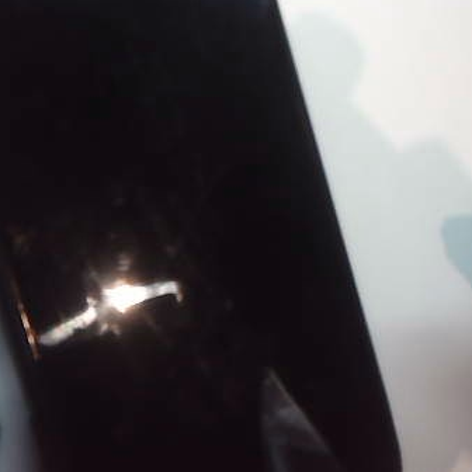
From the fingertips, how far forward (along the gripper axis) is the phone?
0.035 meters
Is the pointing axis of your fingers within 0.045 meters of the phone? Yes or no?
yes
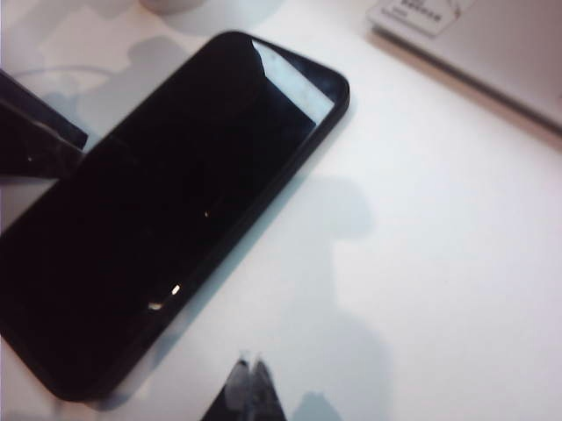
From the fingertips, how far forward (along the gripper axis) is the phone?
0.069 meters
